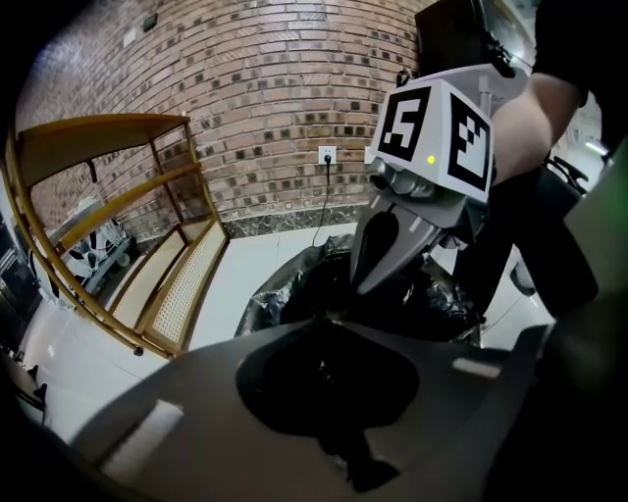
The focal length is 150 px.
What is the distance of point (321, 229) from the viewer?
2.787ft

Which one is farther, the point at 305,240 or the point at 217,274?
the point at 305,240

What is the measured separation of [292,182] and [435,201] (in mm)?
724

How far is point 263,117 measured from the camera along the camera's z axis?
501 mm

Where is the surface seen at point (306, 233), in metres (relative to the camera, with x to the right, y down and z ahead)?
(-0.063, -0.082, 0.825)

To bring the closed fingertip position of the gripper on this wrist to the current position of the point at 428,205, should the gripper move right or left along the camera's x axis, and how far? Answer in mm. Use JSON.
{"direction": "right", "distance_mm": 74}

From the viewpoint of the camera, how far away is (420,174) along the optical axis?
0.243 feet

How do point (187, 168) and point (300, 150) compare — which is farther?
point (300, 150)

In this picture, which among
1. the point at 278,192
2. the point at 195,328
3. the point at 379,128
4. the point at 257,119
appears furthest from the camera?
the point at 278,192

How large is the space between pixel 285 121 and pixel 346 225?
2.085ft

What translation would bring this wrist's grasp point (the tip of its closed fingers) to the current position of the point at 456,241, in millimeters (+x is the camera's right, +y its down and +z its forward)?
(146, -61, 19)

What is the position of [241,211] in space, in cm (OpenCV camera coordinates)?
(-41.9, -20.5, 75.4)

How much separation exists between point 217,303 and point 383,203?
0.617 meters

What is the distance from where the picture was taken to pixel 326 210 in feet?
2.705

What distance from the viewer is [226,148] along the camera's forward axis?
1.799 feet

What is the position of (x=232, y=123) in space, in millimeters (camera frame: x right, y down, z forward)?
(-380, -557, 486)

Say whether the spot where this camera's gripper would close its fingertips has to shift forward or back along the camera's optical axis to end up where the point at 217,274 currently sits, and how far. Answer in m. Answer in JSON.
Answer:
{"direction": "forward", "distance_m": 0.491}

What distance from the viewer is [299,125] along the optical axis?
0.552 m

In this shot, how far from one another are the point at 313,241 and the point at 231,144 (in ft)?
2.040

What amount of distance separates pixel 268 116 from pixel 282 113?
0.061m

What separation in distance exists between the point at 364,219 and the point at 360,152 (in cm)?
68.8

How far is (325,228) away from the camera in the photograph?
858 mm

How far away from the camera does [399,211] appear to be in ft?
0.399

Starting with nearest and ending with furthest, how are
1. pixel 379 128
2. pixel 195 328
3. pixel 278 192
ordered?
pixel 379 128 < pixel 195 328 < pixel 278 192

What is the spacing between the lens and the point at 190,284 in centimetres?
42.6

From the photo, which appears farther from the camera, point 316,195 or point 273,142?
point 316,195

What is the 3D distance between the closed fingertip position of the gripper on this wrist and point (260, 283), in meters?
0.512
